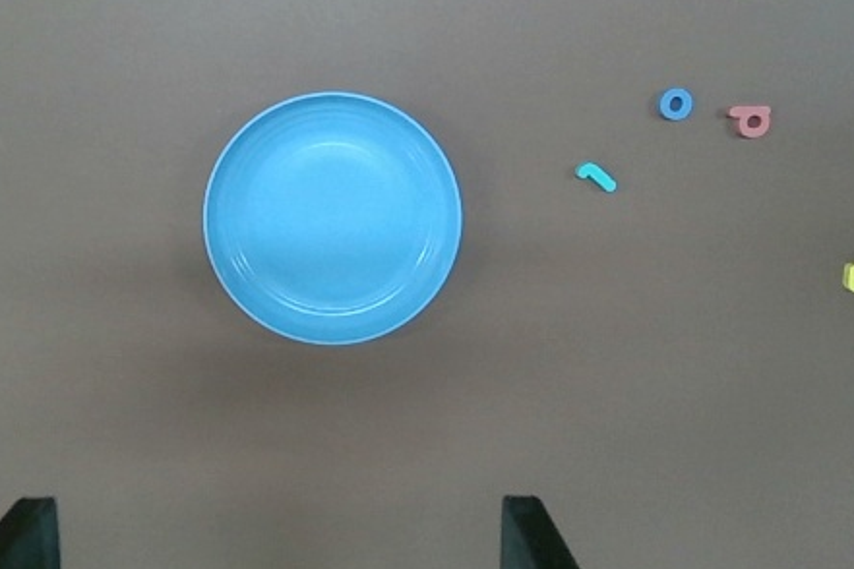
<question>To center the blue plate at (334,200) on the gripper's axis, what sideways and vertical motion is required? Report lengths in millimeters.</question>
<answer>13 millimeters right / 47 millimeters up</answer>
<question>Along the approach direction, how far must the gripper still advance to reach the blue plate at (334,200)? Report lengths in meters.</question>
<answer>~0.431 meters</answer>
